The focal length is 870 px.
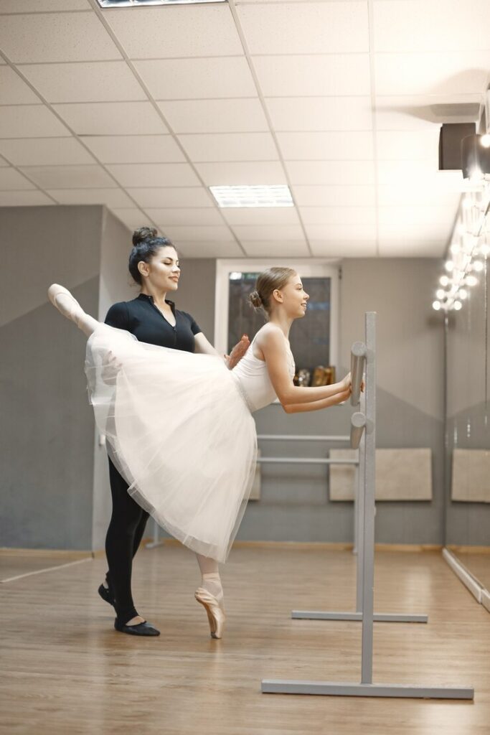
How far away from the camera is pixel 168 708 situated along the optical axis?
2059 mm

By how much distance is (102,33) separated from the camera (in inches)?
150

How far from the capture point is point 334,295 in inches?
307

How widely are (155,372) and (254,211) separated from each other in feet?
12.4

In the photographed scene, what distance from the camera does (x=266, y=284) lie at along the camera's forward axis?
2.87m

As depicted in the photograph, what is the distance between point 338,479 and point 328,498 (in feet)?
0.67

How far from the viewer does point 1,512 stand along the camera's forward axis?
6148mm

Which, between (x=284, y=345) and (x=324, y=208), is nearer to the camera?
(x=284, y=345)

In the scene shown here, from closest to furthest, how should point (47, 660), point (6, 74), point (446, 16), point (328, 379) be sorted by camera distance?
1. point (47, 660)
2. point (446, 16)
3. point (6, 74)
4. point (328, 379)

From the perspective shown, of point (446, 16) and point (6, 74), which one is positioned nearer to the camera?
point (446, 16)

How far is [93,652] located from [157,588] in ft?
5.62

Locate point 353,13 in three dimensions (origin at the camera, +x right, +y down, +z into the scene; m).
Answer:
(0.45, -1.46, 3.58)

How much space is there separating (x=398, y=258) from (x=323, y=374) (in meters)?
1.21

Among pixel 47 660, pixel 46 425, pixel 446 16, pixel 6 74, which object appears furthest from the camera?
pixel 46 425

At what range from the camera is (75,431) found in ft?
20.3

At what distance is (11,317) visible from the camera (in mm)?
6336

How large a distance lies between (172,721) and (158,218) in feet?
16.9

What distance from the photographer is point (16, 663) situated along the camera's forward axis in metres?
2.53

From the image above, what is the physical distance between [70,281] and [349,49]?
10.2 ft

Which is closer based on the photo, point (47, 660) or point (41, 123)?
point (47, 660)

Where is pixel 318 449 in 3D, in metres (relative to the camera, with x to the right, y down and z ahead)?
(0.63, 0.70, 7.42)

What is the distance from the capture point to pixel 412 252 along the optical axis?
7410 mm

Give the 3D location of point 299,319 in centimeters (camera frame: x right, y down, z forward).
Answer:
(49, -43, 778)
